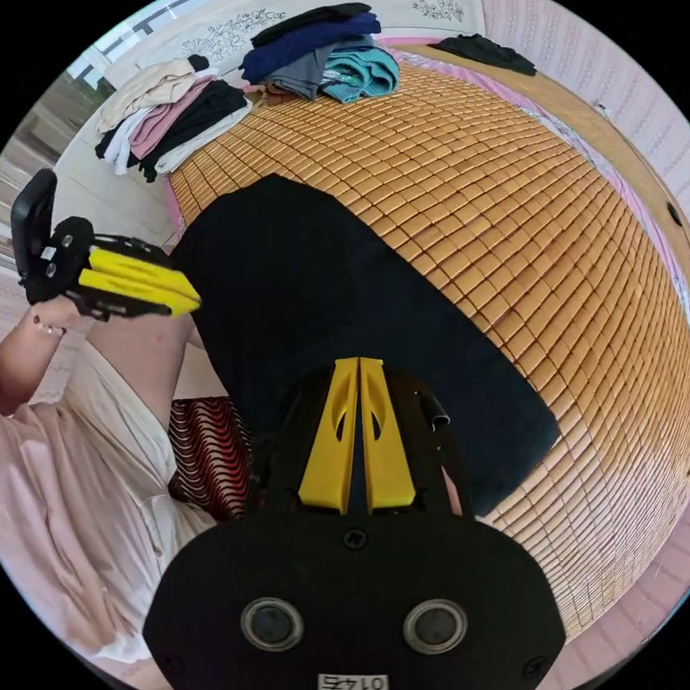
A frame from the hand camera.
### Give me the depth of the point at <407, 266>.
I'd estimate 0.279m.

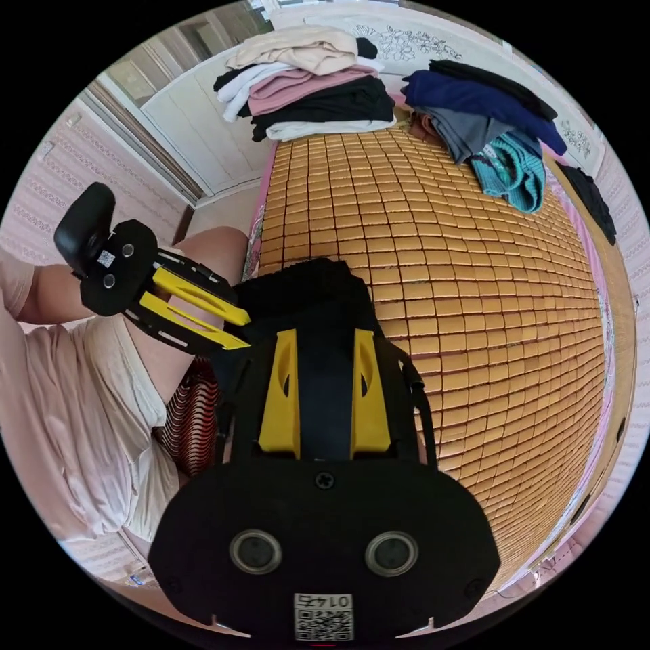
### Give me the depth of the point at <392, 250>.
I'd estimate 0.266m.

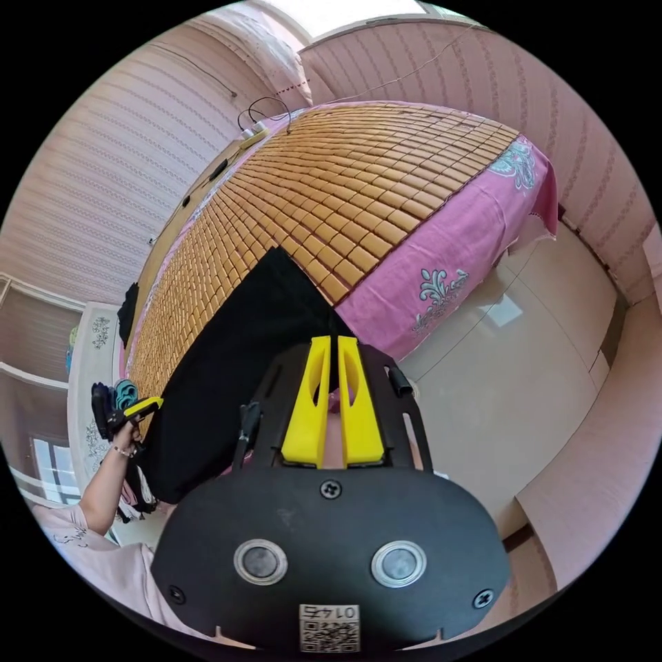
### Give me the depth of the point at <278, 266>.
I'd estimate 0.289m.

